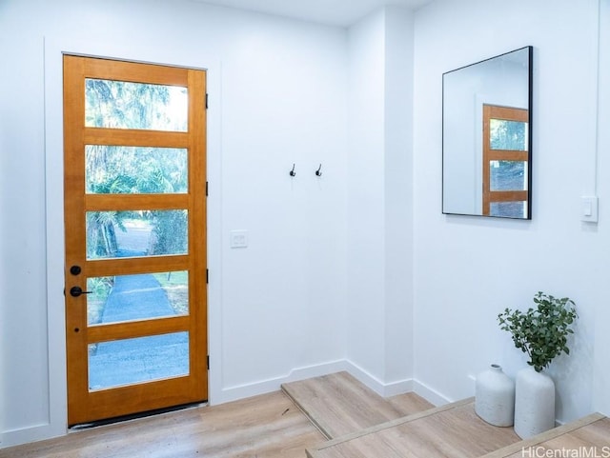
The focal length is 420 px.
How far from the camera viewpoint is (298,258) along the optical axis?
3311mm

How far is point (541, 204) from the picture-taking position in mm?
2189

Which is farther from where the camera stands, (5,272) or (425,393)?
(425,393)

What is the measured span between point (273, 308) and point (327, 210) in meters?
0.89

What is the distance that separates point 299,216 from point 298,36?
139cm

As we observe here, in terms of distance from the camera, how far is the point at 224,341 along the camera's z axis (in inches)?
120

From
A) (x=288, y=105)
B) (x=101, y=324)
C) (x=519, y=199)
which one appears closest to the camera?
(x=519, y=199)

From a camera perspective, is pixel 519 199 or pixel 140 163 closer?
pixel 519 199

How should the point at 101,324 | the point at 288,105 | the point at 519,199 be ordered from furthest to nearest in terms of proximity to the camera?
the point at 288,105, the point at 101,324, the point at 519,199

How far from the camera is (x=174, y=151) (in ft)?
9.45

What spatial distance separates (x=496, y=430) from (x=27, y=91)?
328 cm

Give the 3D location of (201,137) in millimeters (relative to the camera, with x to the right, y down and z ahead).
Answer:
(-724, -641, 2930)

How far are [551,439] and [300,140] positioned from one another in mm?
2434

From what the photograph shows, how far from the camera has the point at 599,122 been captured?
6.23 ft

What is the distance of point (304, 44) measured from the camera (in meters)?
3.26

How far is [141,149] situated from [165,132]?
7.7 inches

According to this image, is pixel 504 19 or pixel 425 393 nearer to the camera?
pixel 504 19

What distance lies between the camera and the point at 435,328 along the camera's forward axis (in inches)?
116

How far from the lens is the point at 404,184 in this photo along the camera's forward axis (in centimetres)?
308

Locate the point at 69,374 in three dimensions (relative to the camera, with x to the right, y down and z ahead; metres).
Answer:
(-1.49, 0.92, 2.64)

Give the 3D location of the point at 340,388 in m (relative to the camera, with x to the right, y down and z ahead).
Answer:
(0.27, 1.21, 3.17)

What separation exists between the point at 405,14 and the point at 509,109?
1190 millimetres

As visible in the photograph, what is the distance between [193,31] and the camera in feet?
9.47
